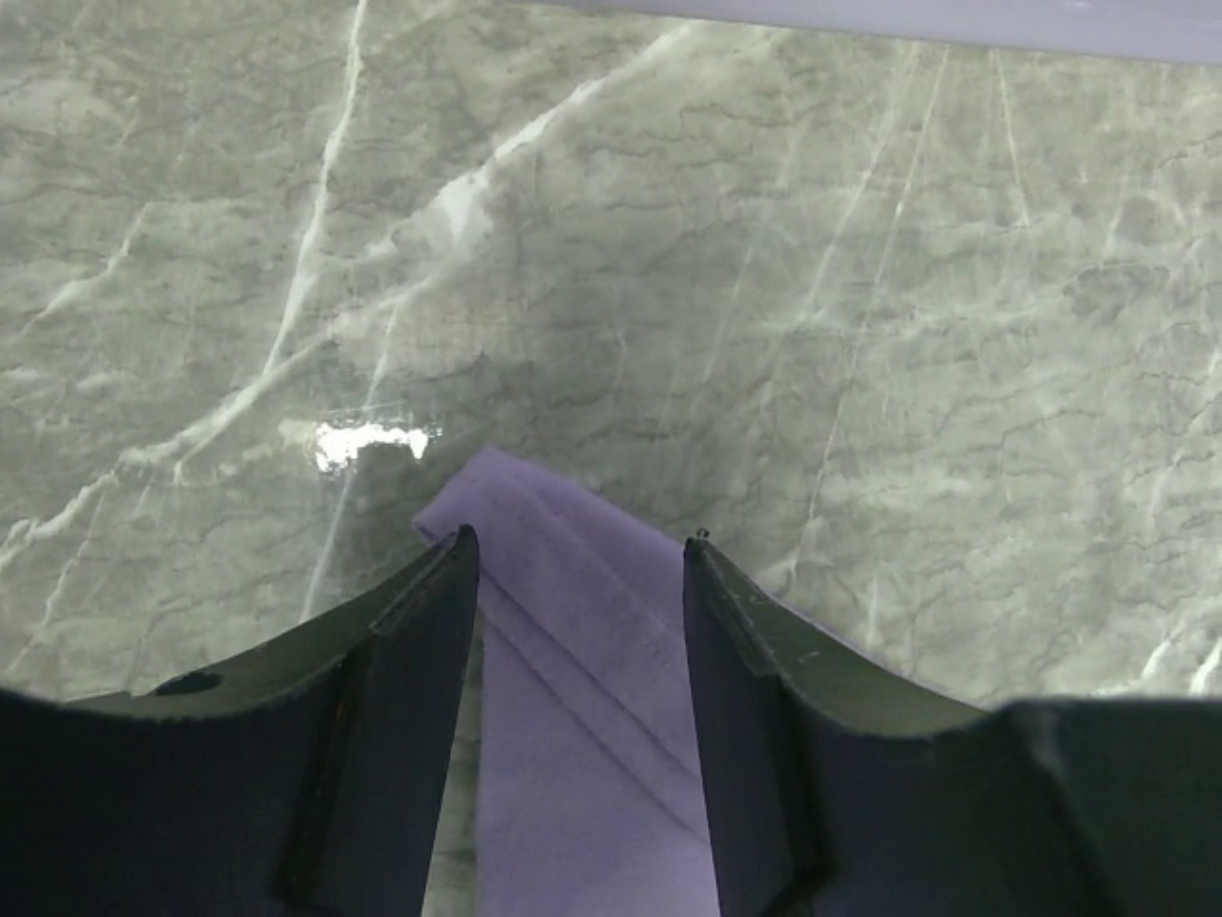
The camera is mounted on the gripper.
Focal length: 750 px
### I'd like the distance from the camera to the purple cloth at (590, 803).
~167 mm.

